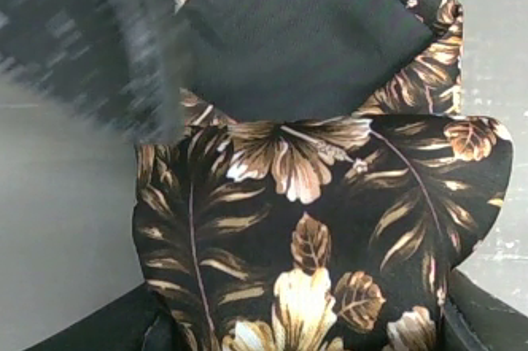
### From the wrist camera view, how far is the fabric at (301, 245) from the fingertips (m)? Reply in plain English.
0.053 meters, roughly.

